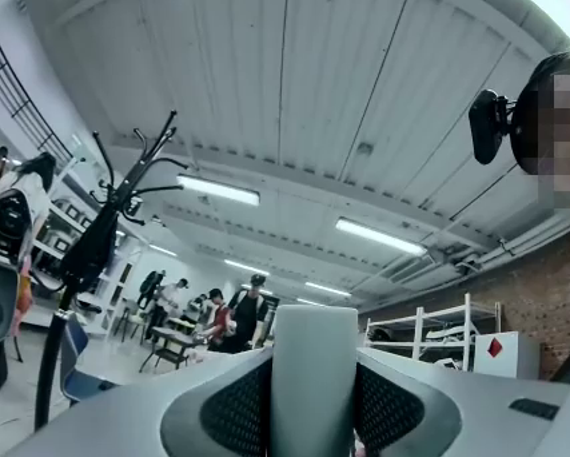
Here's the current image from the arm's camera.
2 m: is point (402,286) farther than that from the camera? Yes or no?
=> Yes.
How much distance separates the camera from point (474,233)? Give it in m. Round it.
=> Its depth is about 1.9 m.
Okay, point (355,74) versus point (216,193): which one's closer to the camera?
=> Point (355,74) is closer to the camera.
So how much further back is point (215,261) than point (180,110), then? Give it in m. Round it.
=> Approximately 2.4 m.
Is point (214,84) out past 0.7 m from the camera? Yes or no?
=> Yes.
